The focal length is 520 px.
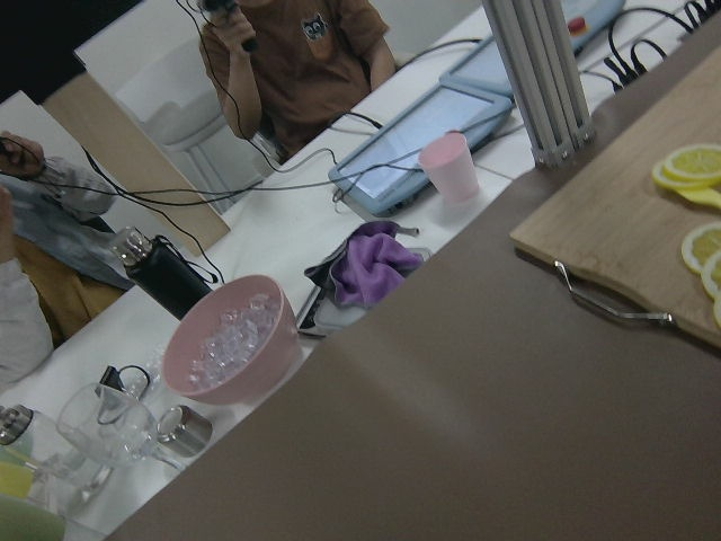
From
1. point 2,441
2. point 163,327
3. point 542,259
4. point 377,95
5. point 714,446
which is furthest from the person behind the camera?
point 377,95

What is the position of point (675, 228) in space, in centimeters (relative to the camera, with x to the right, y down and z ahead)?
(26.2, -3.8, 43.6)

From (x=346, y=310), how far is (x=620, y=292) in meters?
0.355

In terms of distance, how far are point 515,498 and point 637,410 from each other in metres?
0.107

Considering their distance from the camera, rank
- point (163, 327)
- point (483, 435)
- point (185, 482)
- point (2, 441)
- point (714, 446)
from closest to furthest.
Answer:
1. point (714, 446)
2. point (483, 435)
3. point (185, 482)
4. point (2, 441)
5. point (163, 327)

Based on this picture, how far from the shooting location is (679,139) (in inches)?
19.62

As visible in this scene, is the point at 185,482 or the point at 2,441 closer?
the point at 185,482

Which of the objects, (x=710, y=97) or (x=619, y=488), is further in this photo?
(x=710, y=97)

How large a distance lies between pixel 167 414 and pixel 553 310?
20.54 inches

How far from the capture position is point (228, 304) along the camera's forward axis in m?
0.770

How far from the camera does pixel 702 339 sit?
0.382 m

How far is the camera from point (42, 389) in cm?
103.3

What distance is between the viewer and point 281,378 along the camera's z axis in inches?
26.26

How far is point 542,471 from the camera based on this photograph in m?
0.378

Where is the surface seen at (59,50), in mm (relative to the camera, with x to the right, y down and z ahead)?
(-486, -359, 838)

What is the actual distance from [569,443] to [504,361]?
91 millimetres

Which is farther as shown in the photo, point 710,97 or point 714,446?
point 710,97

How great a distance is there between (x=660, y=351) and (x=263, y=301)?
1.667 feet

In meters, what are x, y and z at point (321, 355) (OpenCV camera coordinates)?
(-0.042, 0.088, 0.560)

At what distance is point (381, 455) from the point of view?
451 mm

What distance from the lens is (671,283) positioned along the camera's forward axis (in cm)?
40.5

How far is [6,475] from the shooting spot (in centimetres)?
69.1

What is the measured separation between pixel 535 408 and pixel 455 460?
0.247 feet
